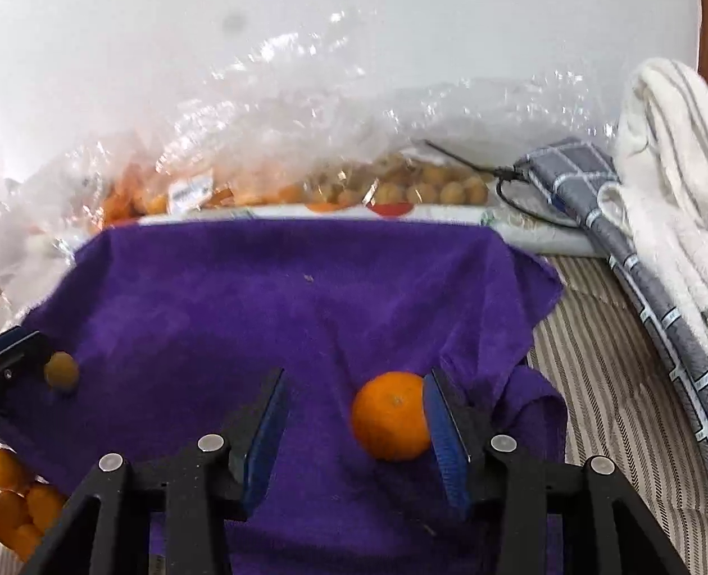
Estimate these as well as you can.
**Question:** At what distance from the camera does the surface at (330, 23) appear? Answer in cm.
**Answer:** Roughly 24.2 centimeters.

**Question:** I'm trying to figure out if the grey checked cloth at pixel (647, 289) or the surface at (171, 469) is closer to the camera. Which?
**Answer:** The surface at (171, 469).

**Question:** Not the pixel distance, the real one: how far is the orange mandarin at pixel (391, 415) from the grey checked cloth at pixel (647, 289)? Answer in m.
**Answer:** Roughly 0.165 meters.

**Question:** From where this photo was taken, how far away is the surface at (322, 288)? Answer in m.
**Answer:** Roughly 0.222 meters.

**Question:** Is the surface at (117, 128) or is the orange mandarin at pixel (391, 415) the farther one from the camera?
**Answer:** The surface at (117, 128).

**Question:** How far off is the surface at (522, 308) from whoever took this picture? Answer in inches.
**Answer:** Roughly 6.3 inches.

